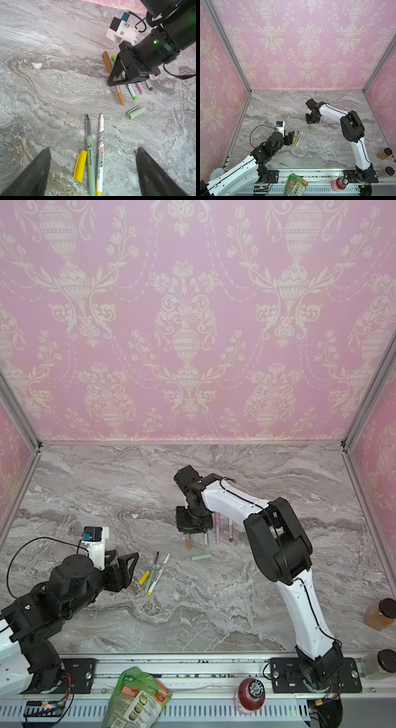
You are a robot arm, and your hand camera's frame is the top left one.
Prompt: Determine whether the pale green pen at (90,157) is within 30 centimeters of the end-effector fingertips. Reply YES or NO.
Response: YES

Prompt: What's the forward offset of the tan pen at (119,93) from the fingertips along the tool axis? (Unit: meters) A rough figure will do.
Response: 0.20 meters

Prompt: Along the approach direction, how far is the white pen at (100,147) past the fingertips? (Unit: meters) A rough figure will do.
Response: 0.09 meters

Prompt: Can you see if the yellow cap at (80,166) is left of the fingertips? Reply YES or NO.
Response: YES

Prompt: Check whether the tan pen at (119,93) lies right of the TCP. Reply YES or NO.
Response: YES

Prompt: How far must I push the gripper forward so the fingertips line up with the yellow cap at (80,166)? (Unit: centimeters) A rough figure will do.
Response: 6 centimeters

